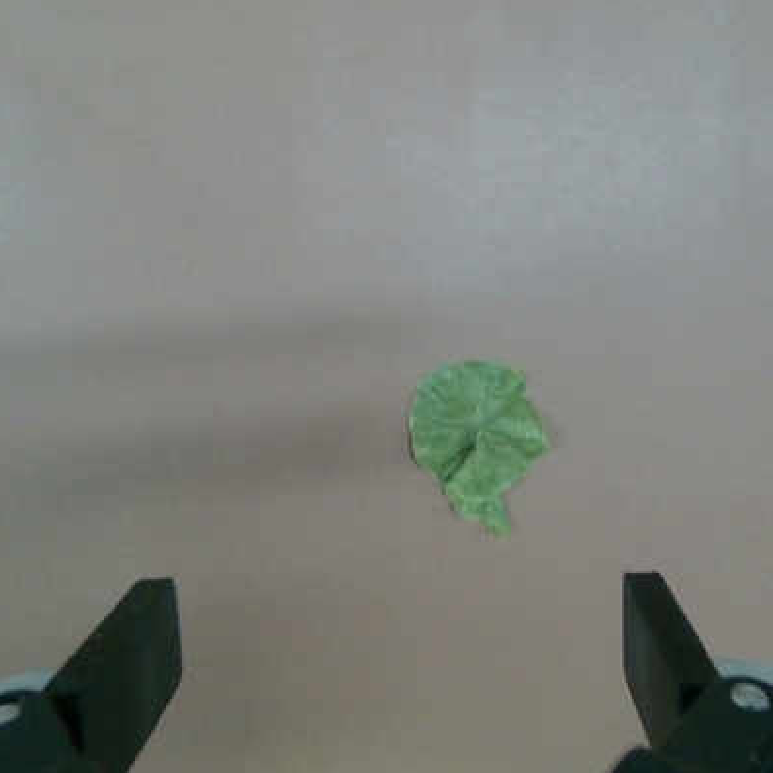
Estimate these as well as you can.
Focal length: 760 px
width (the leaf at (x=476, y=429)): 4.1 in
